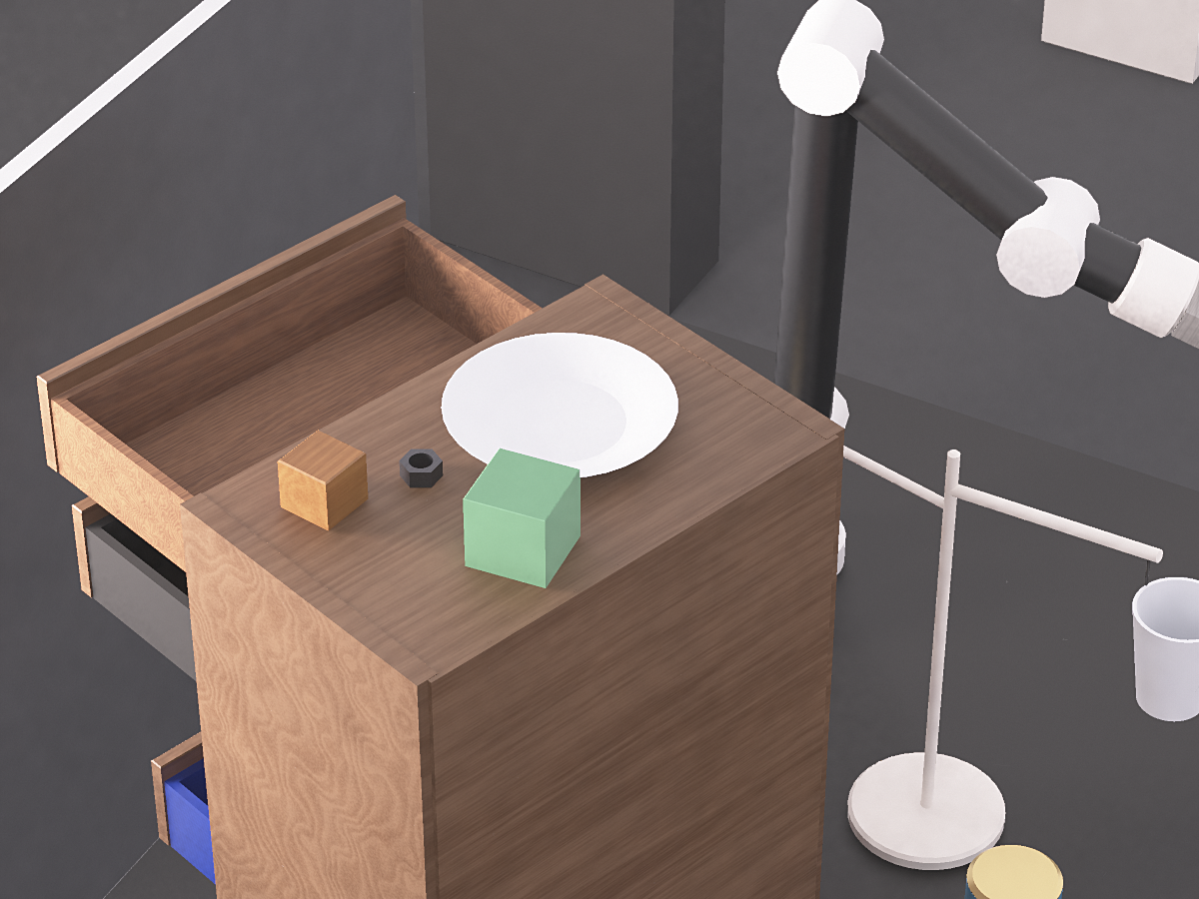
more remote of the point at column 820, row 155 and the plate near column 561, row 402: The point at column 820, row 155.
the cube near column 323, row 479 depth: 2.43 m.
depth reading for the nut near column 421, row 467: 2.51 m.
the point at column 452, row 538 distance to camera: 2.45 m.
